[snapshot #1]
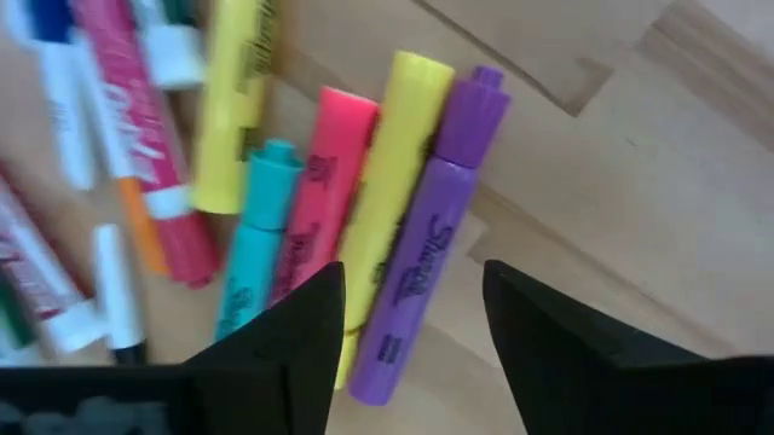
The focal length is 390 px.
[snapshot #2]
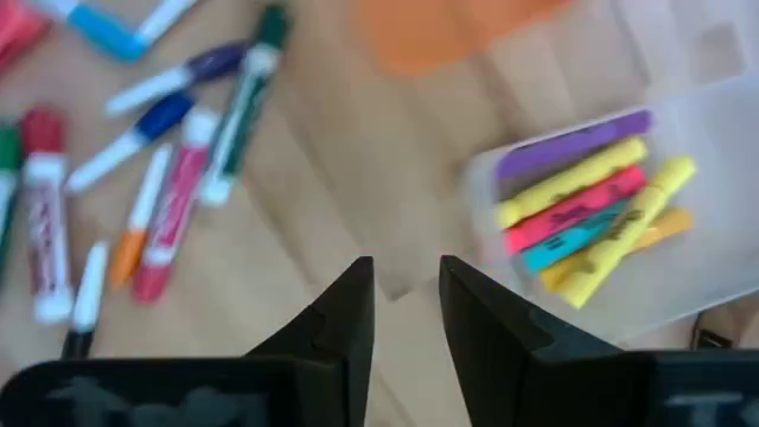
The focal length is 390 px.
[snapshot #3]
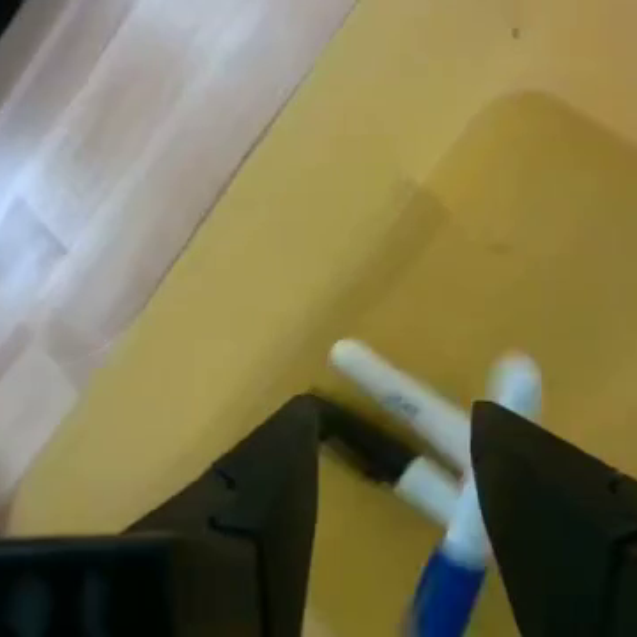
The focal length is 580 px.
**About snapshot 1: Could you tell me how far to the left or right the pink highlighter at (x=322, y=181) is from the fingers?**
Best guess: 3.0 centimetres to the left.

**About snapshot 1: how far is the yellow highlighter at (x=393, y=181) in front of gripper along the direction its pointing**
2.3 centimetres.

